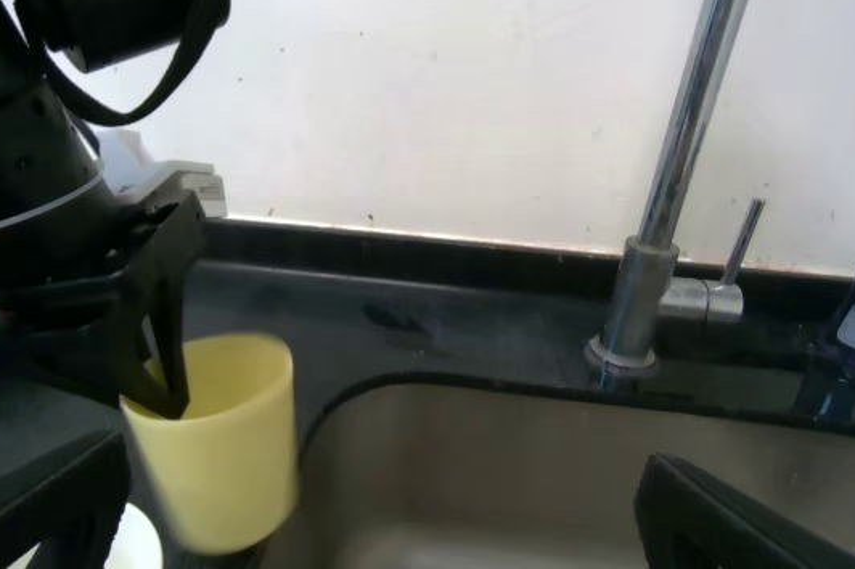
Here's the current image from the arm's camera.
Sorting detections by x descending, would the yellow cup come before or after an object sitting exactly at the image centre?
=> after
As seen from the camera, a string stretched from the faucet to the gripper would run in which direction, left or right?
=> left
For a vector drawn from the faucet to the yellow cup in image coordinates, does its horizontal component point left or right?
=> left
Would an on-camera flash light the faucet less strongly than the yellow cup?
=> yes
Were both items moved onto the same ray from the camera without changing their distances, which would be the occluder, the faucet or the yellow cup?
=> the yellow cup
